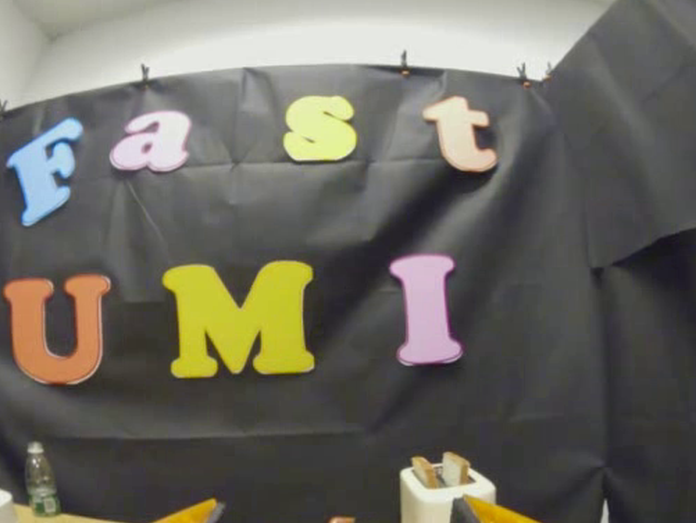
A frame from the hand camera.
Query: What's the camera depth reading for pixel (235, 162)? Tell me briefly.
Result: 116.5 centimeters, roughly.
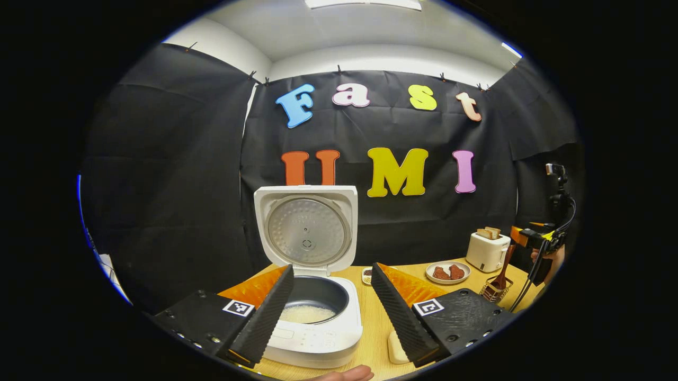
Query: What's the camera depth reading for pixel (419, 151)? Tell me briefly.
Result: 80.6 centimeters, roughly.
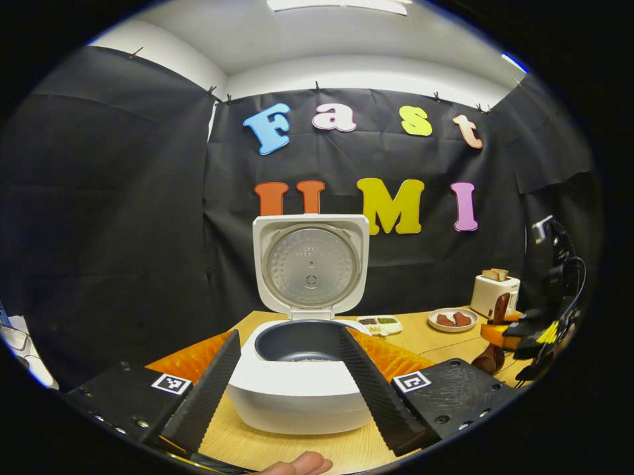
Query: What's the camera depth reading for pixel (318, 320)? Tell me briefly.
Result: 42.9 centimeters, roughly.
